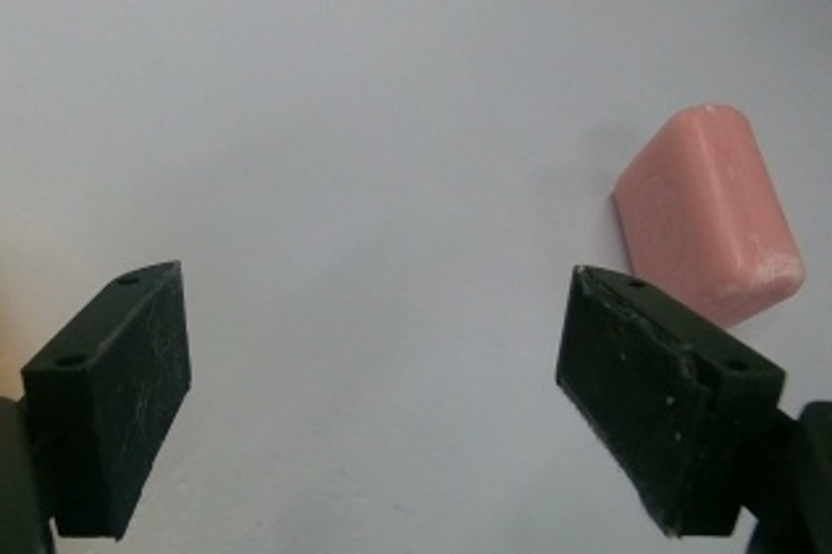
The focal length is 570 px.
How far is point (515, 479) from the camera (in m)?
0.204
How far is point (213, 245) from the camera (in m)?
0.236
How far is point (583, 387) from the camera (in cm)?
10.1
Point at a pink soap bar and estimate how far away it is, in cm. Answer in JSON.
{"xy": [712, 245], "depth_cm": 19.1}
